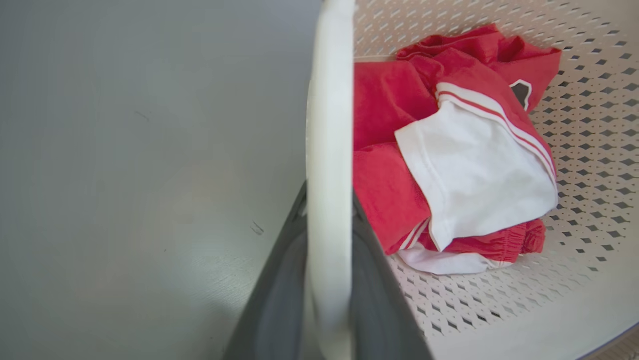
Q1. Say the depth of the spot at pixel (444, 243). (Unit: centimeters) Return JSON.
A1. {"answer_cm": 17.9}

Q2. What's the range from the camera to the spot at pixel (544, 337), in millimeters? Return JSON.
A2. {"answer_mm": 128}

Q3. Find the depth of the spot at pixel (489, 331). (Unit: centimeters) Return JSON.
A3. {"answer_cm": 13.8}

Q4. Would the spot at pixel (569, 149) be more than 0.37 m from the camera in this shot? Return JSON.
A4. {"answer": false}

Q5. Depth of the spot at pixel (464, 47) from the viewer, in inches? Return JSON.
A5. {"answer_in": 6.5}

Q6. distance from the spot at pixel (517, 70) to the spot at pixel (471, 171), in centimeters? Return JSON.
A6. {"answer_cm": 8.8}

